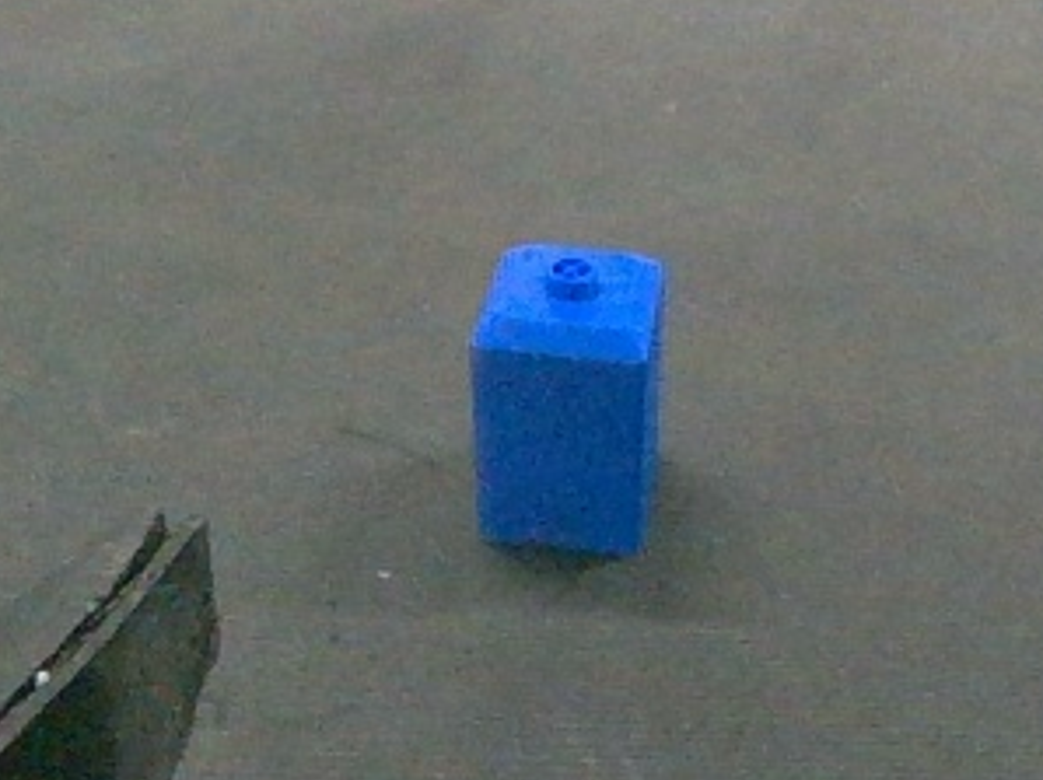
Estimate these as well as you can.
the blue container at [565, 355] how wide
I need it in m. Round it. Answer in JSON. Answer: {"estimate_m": 0.05}
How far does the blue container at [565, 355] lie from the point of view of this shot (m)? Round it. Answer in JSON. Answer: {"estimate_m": 0.35}
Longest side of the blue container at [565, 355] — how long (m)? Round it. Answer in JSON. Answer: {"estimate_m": 0.08}
